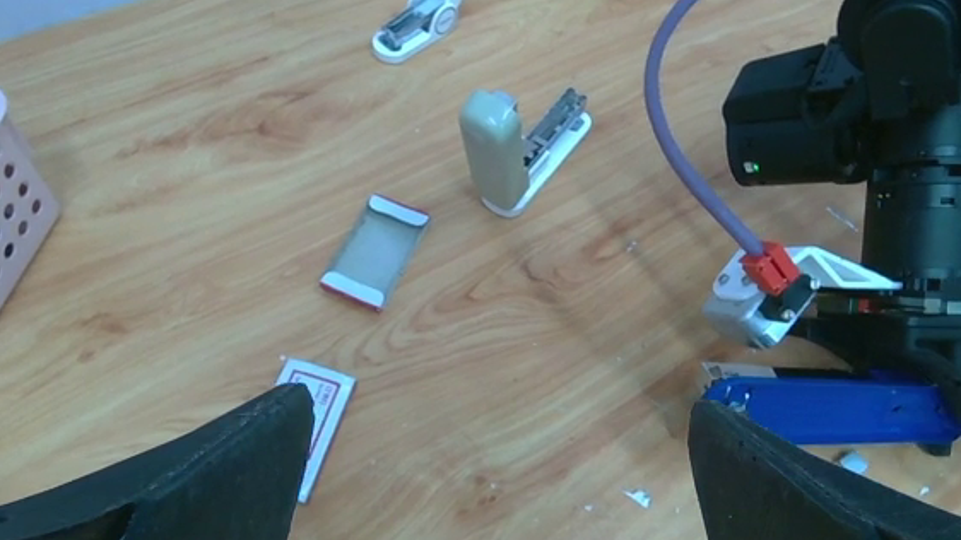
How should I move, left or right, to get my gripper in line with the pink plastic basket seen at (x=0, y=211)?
The pink plastic basket seen at (x=0, y=211) lies to the gripper's left.
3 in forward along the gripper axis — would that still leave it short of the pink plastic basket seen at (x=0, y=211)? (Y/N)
Y.
